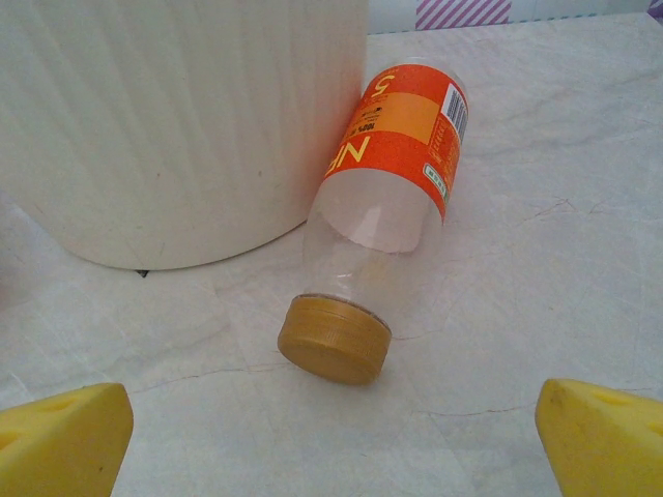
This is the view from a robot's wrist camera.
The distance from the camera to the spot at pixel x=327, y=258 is 0.156 meters.
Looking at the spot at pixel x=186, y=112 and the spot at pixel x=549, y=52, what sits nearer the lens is the spot at pixel x=186, y=112.
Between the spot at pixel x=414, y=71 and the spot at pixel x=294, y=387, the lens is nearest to the spot at pixel x=294, y=387.
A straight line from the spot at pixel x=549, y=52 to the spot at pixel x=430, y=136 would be 0.232 meters long.
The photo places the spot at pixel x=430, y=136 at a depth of 0.174 meters.
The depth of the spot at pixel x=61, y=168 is 0.156 meters.
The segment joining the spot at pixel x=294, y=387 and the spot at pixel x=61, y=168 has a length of 0.126 meters.
